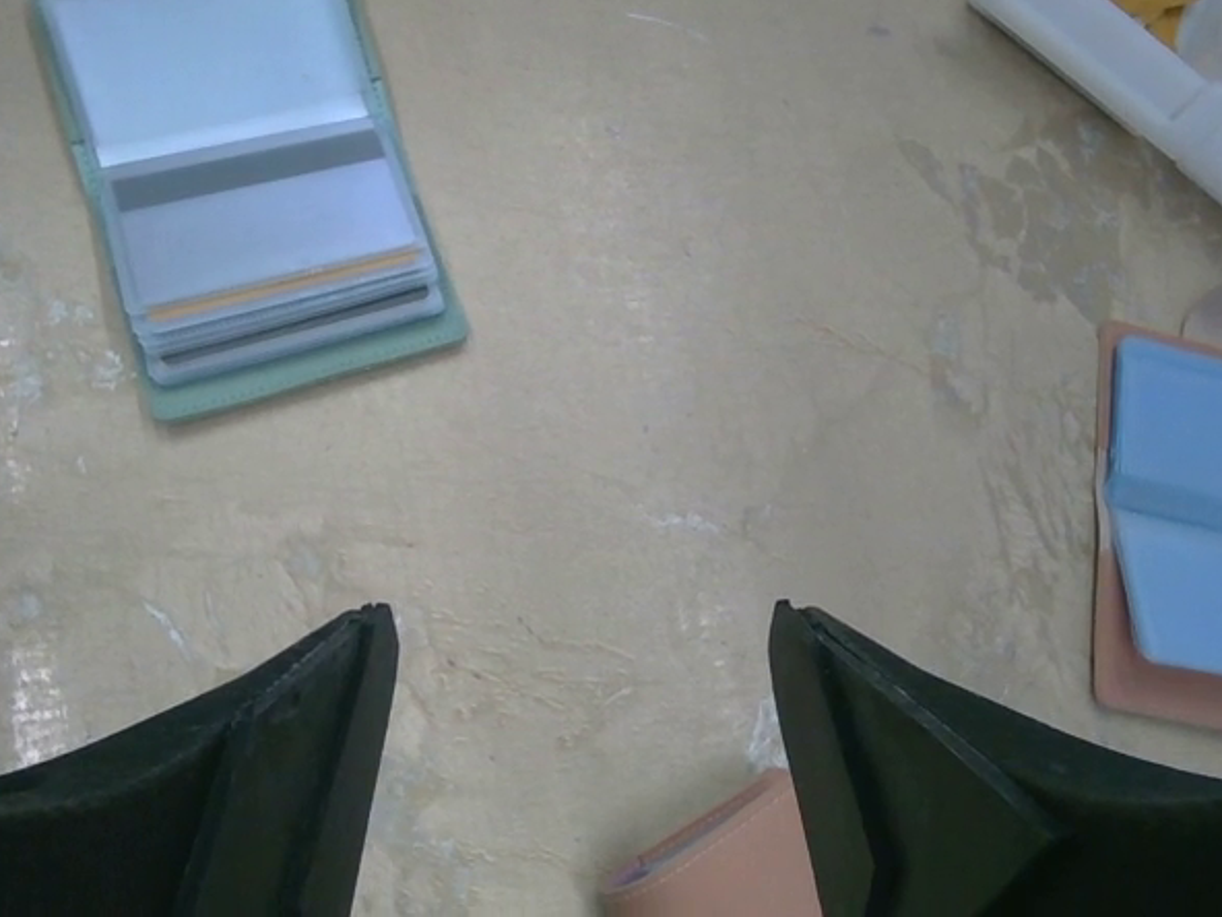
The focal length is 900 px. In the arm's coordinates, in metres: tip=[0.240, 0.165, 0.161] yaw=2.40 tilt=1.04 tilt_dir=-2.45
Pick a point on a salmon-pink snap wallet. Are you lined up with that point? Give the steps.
Salmon-pink snap wallet: at (717, 874)
Where the gripper would land if lowered vertically: (476, 678)
Error right in the image: about 0.069 m
Error up in the image: about -0.058 m
Image right, in the arm's axes = (cos(yaw), sin(yaw)) = (cos(2.40), sin(2.40)) = (-0.737, 0.675)
Image up, in the arm's axes = (-sin(yaw), cos(yaw)) = (-0.675, -0.737)
Move = error right * image right + error up * image up = 0.069 * (-0.737, 0.675) + (-0.058) * (-0.675, -0.737) = (-0.012, 0.089) m
Goal = tip + move = (0.240, 0.165) + (-0.012, 0.089) = (0.228, 0.254) m
Length of the move = sqrt((-0.012)^2 + 0.089^2) = 0.090 m
Lined up (within 0.02 m)? 0.090 >= 0.02, so no
